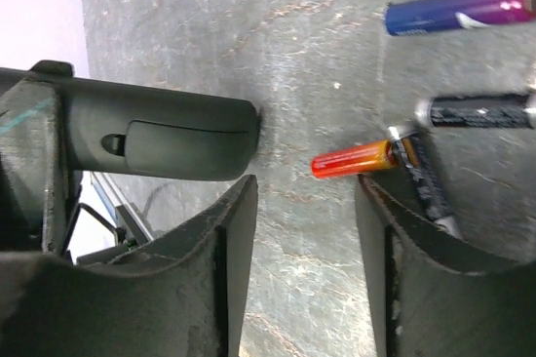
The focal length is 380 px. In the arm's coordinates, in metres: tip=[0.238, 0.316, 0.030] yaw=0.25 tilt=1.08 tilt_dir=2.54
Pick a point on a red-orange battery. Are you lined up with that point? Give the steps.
Red-orange battery: at (368, 157)
Where the gripper would land, going straight down: (328, 178)
Offset right in the image: about 0.022 m
Offset up in the image: about 0.012 m
Image right, in the arm's axes = (cos(yaw), sin(yaw)) = (cos(0.25), sin(0.25)) = (0.969, 0.247)
Image up, in the arm's axes = (-sin(yaw), cos(yaw)) = (-0.247, 0.969)
Move = offset right * image right + offset up * image up = 0.022 * (0.969, 0.247) + 0.012 * (-0.247, 0.969) = (0.018, 0.017) m
New position = tip + move = (0.238, 0.316) + (0.018, 0.017) = (0.256, 0.333) m
Distance to move = sqrt(0.018^2 + 0.017^2) = 0.025 m
Lined up (within 0.02 m)? 0.025 >= 0.02, so no
